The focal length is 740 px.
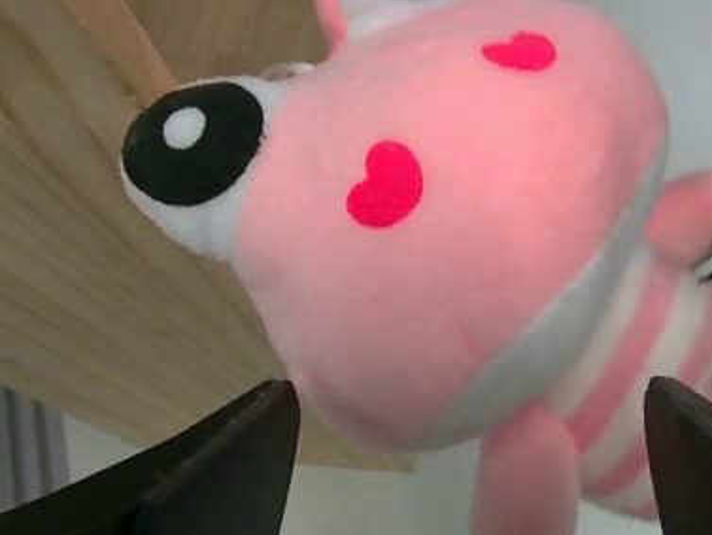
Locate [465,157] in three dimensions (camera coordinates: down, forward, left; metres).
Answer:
(-0.020, 0.133, -0.020)

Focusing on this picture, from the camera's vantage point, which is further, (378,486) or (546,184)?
(378,486)

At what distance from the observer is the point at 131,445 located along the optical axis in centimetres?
56.1

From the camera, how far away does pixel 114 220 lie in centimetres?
21.2

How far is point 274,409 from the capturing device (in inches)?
5.35

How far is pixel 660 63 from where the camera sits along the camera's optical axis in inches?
24.19

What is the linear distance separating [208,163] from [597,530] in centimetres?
42.0

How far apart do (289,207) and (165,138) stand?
0.027 m

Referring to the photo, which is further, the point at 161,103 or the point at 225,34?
the point at 225,34

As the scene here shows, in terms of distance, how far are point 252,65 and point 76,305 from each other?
7.28 inches

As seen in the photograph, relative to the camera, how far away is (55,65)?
6.02 inches

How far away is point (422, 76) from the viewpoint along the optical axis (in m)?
0.140

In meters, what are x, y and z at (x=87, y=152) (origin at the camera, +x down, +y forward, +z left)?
(-0.026, 0.181, 0.061)

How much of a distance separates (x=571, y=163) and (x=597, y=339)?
0.191ft

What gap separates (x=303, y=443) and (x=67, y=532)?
15.56 inches

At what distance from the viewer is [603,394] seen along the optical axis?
0.175 metres

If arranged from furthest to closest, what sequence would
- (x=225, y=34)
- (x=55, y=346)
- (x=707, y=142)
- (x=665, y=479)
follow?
(x=707, y=142)
(x=225, y=34)
(x=55, y=346)
(x=665, y=479)

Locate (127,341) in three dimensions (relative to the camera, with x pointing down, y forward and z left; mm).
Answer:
(30, 314, 91)

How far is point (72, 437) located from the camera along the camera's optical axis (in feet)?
1.887

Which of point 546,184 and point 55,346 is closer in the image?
point 546,184

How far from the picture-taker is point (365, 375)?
0.142 m

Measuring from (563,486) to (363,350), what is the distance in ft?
0.220

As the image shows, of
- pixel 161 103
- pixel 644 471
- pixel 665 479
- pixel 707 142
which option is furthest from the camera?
pixel 707 142
